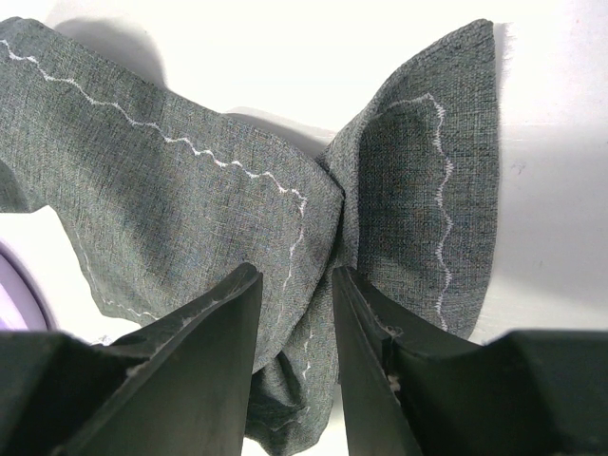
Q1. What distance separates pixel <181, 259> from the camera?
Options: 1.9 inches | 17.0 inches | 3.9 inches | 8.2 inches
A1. 8.2 inches

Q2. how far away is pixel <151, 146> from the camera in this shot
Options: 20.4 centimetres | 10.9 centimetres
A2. 20.4 centimetres

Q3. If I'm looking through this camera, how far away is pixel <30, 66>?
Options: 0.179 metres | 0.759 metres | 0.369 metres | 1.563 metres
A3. 0.179 metres

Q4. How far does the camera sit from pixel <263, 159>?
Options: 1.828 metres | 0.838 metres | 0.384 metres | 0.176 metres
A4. 0.176 metres

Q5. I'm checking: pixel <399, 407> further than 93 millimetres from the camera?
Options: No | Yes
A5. No

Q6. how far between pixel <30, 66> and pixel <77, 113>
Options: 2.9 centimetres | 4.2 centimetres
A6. 2.9 centimetres

